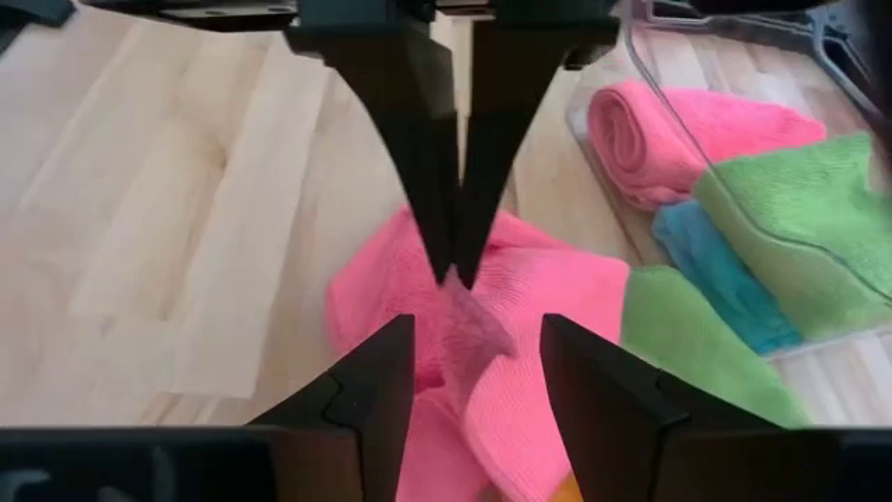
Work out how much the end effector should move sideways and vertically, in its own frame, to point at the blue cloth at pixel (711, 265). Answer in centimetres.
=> 14.6 centimetres to the right, 4.3 centimetres down.
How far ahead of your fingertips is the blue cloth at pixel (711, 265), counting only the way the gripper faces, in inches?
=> Approx. 5.8 inches.
